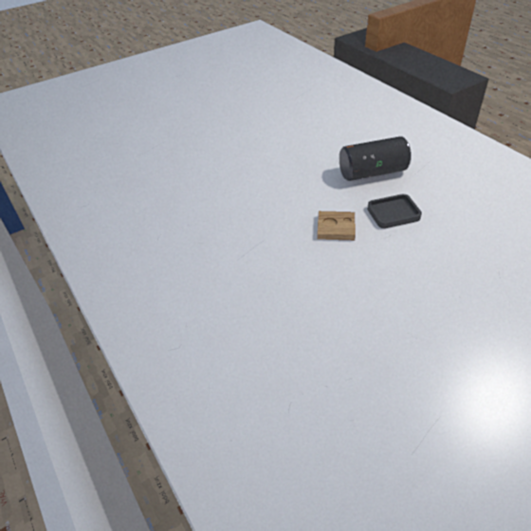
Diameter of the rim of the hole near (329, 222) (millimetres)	25
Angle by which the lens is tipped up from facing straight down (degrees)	45
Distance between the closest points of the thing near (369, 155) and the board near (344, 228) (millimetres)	87
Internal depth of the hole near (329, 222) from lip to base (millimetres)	4
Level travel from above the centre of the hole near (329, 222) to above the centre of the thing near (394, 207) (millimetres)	120
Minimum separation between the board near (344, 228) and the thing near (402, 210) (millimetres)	29
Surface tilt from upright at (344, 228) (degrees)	90
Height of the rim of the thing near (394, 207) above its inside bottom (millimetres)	8
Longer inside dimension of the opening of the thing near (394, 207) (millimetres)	70
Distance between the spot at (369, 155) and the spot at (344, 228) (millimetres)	167
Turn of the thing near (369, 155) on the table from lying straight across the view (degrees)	14
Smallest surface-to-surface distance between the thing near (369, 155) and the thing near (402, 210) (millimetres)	61
